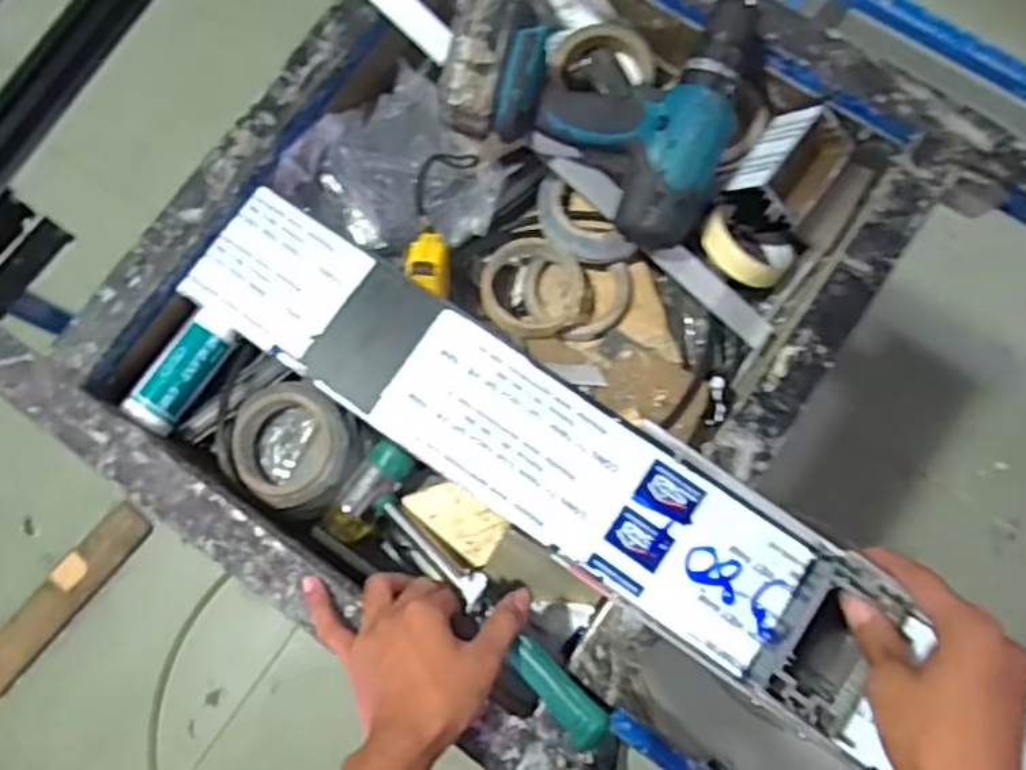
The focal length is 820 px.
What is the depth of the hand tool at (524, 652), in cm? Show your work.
Edges: (389, 496), (598, 744)
Physical size parallel to the image plane ~ 24.6 cm
Size in the image = sqrt((598 - 389)**2 + (744 - 496)**2) = 324 px
Distance = focal length * physical size / size in the image = 820 * 24.6 / 324 = 62.3 cm
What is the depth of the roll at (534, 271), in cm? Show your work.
Edges: (478, 288), (589, 288)
Physical size parallel to the image plane ~ 10.1 cm
Size in the image = 589 - 478 = 111 px
Distance = focal length * physical size / size in the image = 820 * 10.1 / 111 = 74.6 cm
